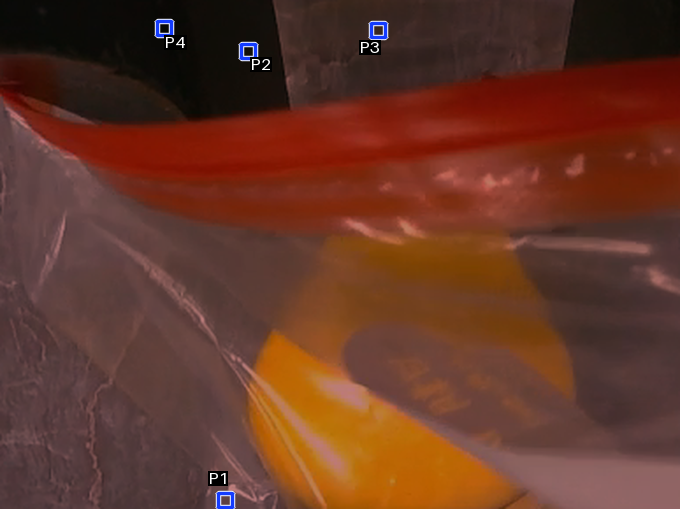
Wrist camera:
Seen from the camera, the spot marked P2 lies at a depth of 11.1 centimetres.
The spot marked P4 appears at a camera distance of 7.6 centimetres.
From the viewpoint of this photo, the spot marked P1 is 22.9 centimetres away.
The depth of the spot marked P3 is 16.2 centimetres.
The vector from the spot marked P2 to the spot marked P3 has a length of 6.0 centimetres.
